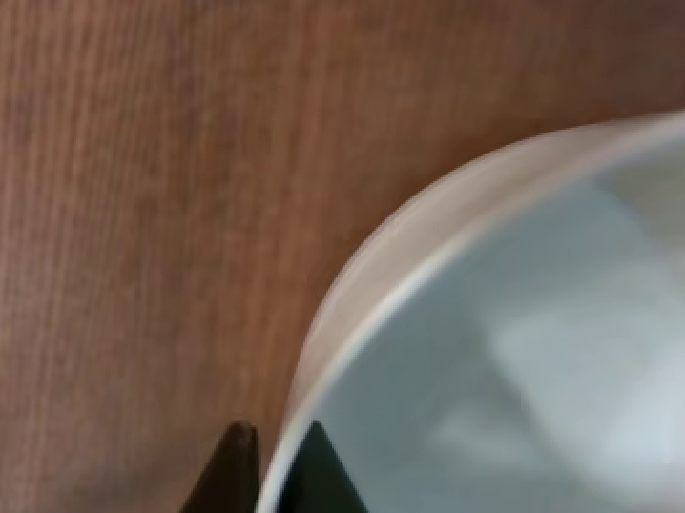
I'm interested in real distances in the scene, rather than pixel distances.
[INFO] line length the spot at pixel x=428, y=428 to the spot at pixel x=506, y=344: 2 cm.
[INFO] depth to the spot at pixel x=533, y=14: 9 cm.
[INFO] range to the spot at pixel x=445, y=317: 11 cm.
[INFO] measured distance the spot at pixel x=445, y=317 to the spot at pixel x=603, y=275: 3 cm.
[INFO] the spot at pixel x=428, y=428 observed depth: 12 cm.
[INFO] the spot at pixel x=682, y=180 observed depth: 10 cm.
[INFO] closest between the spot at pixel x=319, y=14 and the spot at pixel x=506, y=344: The spot at pixel x=319, y=14.
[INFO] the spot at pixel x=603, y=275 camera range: 11 cm.
